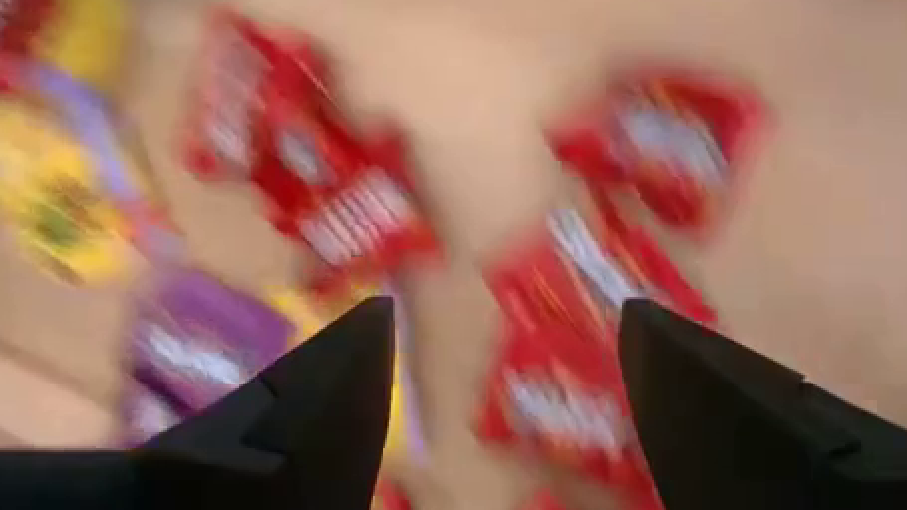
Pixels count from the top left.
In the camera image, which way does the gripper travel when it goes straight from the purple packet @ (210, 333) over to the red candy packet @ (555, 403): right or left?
right
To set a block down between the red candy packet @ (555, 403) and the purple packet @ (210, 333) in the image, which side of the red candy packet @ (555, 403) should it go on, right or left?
left
